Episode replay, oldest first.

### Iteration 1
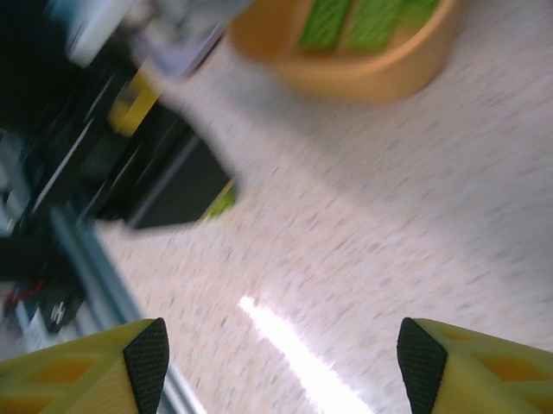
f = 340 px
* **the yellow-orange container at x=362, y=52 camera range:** 261 mm
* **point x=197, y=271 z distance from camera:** 303 mm
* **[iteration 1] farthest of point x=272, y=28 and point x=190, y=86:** point x=190, y=86
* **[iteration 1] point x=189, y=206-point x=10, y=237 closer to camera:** point x=189, y=206

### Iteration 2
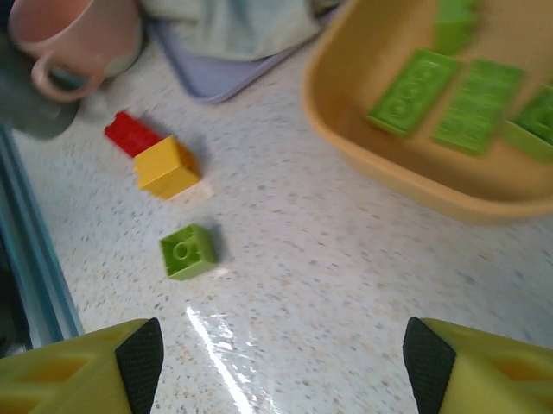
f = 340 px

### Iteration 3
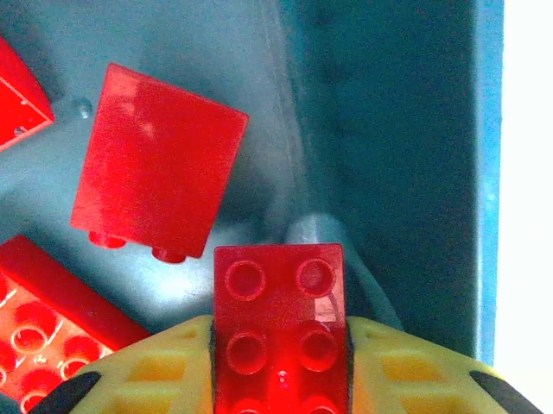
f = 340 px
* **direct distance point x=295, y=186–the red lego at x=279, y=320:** 54 mm
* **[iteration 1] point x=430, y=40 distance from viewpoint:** 189 mm

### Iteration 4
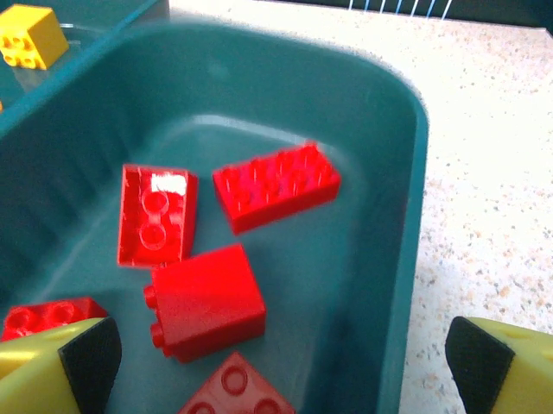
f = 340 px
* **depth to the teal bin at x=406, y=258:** 113 mm
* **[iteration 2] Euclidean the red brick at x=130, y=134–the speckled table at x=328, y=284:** 219 mm
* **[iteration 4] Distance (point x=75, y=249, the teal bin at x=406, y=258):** 161 mm
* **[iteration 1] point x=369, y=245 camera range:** 231 mm
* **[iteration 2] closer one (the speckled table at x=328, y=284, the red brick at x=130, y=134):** the speckled table
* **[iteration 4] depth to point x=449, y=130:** 263 mm
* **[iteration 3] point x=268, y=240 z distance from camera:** 122 mm
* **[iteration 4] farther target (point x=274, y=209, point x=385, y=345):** point x=274, y=209
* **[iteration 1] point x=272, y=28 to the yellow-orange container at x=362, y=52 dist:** 84 mm
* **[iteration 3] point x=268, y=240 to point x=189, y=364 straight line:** 61 mm
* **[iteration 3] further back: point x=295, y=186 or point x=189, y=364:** point x=295, y=186
